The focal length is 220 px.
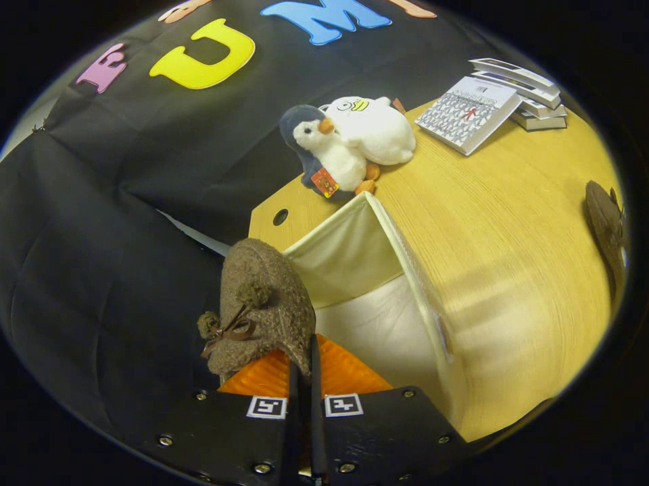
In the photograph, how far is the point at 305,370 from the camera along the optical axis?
95 millimetres

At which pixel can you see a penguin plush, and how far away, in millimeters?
(322,152), 359 millimeters

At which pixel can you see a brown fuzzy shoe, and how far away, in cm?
(261, 304), 12.4 cm

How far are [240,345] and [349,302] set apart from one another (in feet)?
0.802

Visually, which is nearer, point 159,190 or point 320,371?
point 320,371

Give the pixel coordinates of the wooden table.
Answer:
[508,223]

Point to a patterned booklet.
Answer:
(467, 111)

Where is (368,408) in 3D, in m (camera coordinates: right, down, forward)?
(0.018, 0.068, 0.057)

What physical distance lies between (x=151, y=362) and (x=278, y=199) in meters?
0.729

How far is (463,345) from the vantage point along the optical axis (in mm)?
210

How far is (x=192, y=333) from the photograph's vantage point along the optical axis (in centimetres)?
60.5

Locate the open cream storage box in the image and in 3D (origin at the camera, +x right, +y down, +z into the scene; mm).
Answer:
[407,269], at (53, 19, 134)

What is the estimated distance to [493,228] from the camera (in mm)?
247

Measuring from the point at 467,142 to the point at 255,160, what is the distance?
0.627 m

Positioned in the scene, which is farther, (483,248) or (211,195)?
(211,195)

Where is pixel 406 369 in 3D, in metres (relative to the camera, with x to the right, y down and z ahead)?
(0.112, 0.185, 0.229)

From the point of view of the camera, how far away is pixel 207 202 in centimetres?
75.6

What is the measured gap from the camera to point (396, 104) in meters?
0.386

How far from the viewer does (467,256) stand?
0.261 metres

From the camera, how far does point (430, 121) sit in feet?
1.209

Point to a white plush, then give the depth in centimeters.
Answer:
[375,128], 34.0 centimeters

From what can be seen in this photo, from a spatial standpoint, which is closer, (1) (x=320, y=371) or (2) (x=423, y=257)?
(1) (x=320, y=371)

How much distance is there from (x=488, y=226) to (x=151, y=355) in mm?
899
